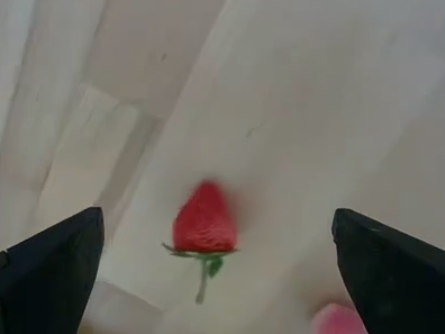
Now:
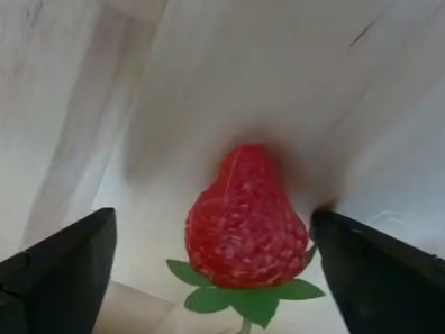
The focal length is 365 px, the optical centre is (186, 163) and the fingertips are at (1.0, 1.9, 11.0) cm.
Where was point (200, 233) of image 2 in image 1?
[179, 229]
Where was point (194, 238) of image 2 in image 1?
[176, 232]
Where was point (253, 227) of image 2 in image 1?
[207, 224]
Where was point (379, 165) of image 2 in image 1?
[273, 197]
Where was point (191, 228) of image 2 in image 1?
[175, 228]
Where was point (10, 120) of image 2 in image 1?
[81, 172]
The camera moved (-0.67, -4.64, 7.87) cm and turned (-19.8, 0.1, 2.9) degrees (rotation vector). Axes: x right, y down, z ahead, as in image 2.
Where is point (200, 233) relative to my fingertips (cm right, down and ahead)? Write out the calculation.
In image 1: (179, 229)
Lens distortion: small
Corrected for the turn = (179, 229) rotated by (19.8, -0.1, -2.9) degrees = (178, 102)
Shift in y = 102 − 233 = -131 px
Pixels from centre = 102 − 163 = -61 px
Depth = (focal length × move down − pixels from centre × move ahead) / shift = (365 × (-4.64) − (-61) × 7.87) / (-131) = (-1693.6 − (-480.07)) / (-131) = -1213.53 / (-131) = 9.3 cm
Right of the camera = (x − centre x) × depth / focal length = (200 − 186) × 9.3 / 365 = 0.4 cm
Down from the camera = (y − centre y) × depth / focal length = (233 − 163) × 9.3 / 365 = 1.8 cm
Offset = (right, down, depth) − fingertips = (0.4, 1.8, 9.3) − (1.0, 1.9, 11.0) = (-0.6, -0.1, -1.7) cm
If I closed now, would that point be between the fingertips? yes
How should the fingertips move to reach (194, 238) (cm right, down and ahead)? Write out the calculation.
In image 1: (176, 232)
Lens distortion: small
Corrected for the turn = (176, 232) rotated by (19.8, -0.1, -2.9) degrees = (176, 105)
Shift in y = 105 − 238 = -133 px
Pixels from centre = 105 − 163 = -58 px
Depth = (focal length × move down − pixels from centre × move ahead) / shift = (365 × (-4.64) − (-58) × 7.87) / (-133) = (-1693.6 − (-456.46)) / (-133) = -1237.14 / (-133) = 9.3 cm
Right of the camera = (x − centre x) × depth / focal length = (194 − 186) × 9.3 / 365 = 0.2 cm
Down from the camera = (y − centre y) × depth / focal length = (238 − 163) × 9.3 / 365 = 1.9 cm
Offset = (right, down, depth) − fingertips = (0.2, 1.9, 9.3) − (1.0, 1.9, 11.0) = (-0.8, 0.0, -1.7) cm
If I closed now, would that point be between the fingertips? yes
